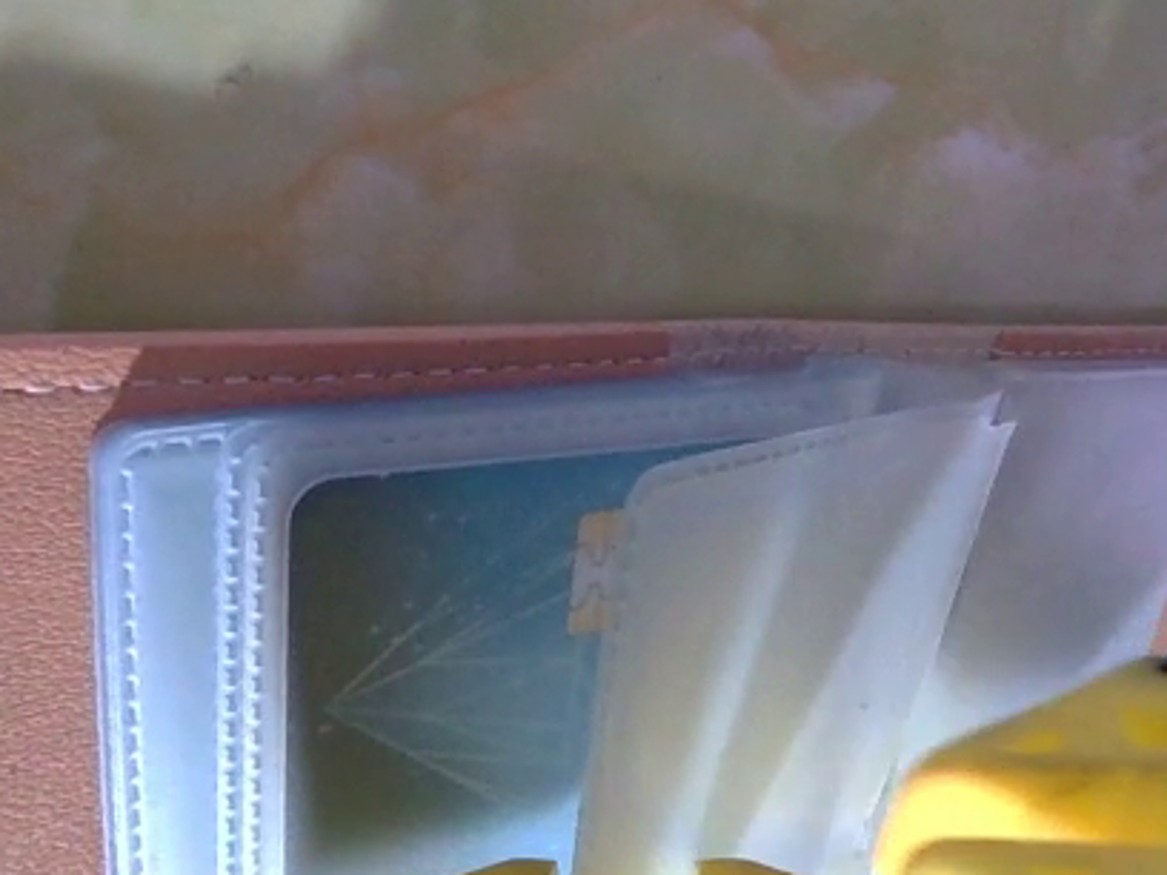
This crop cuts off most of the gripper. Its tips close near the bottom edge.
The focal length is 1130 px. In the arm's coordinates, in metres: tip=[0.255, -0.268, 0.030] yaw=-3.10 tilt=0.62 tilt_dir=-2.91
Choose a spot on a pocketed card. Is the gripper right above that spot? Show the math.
Pocketed card: at (447, 639)
Going straight down, the gripper lands at: (573, 793)
Gap right in the image ≈ -0.010 m
Gap up in the image ≈ 0.018 m
Image right, in the arm's axes = (cos(yaw), sin(yaw)) = (cos(-3.10), sin(-3.10)) = (-0.999, -0.042)
Image up, in the arm's axes = (-sin(yaw), cos(yaw)) = (0.042, -0.999)
Move = gap right · image right + gap up · image up = -0.010 · (-0.999, -0.042) + 0.018 · (0.042, -0.999) = (0.011, -0.018) m
New position = tip + move = (0.255, -0.268) + (0.011, -0.018) = (0.266, -0.286) m
Distance to move = √(0.011² + (-0.018)²) = 0.021 m
Lined up (within 0.02 m)? 0.021 ≥ 0.02, so no
